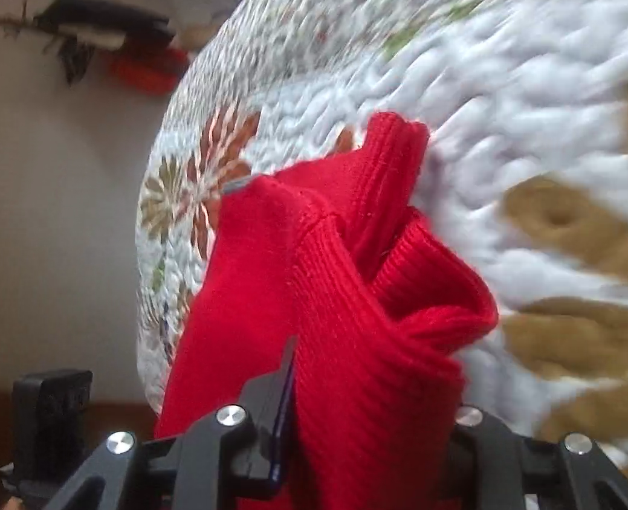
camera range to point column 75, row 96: 169.6 cm.
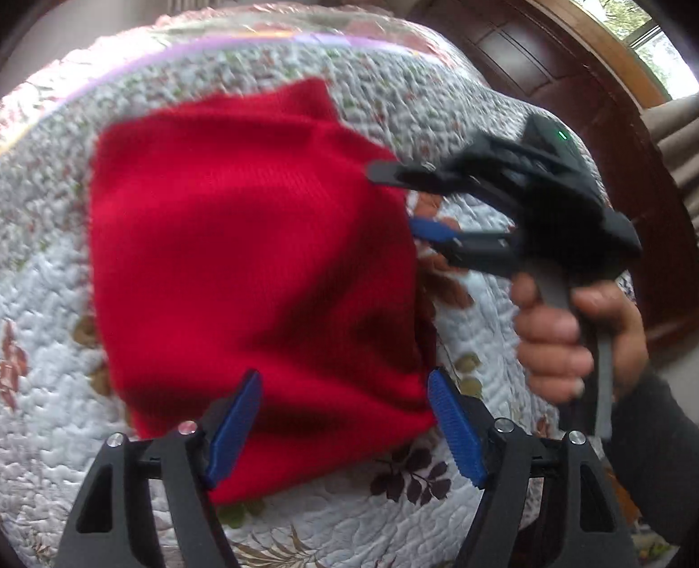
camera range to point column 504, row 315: 27.8 cm.
